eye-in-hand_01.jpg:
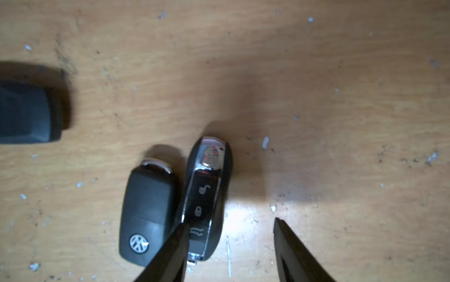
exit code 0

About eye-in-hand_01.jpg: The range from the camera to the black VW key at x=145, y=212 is 9.9 centimetres.
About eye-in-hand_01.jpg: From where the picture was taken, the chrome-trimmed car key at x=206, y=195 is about 8.8 centimetres away.
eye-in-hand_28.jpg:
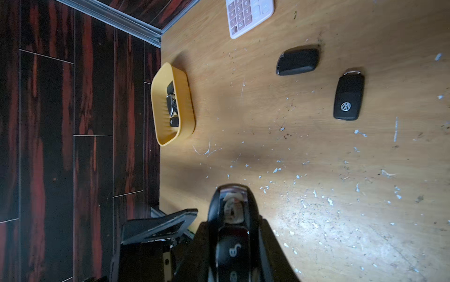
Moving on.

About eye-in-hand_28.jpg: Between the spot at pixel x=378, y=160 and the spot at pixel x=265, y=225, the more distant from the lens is the spot at pixel x=378, y=160.
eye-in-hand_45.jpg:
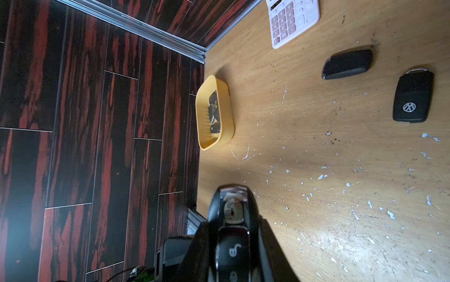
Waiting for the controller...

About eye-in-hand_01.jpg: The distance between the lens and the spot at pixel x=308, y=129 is 10.4 centimetres.
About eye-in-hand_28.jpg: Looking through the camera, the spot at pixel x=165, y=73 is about 55.4 centimetres away.
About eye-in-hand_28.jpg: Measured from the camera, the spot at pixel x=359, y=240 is 23.8 centimetres away.
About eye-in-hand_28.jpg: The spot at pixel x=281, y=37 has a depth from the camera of 32.0 centimetres.
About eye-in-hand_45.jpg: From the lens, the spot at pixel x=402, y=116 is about 22.0 centimetres away.
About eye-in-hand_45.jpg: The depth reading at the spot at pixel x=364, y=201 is 25.8 centimetres.
